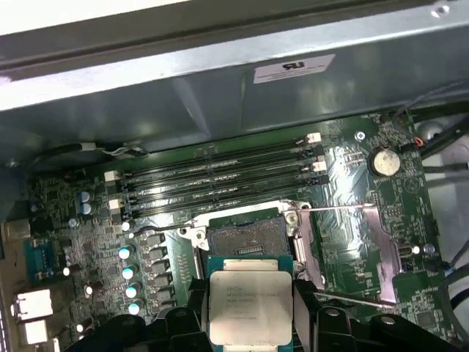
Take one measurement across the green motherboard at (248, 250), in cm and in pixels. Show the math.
Physical size ≈ 28.1 cm
Endpoints: (70, 278), (434, 222)
Apparent size = √((434 - 70)² + (278 - 222)²) = 368 px
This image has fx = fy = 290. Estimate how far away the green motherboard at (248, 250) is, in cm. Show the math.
Depth = focal length × physical size / apparent size = 290 × 28.1 / 368 = 22.1 cm
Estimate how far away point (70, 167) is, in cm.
22.1
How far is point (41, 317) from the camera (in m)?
0.19
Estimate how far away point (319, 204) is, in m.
0.22
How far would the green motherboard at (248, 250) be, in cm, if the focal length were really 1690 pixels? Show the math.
Depth = focal length × physical size / apparent size = 1690 × 28.1 / 368 = 129.0 cm
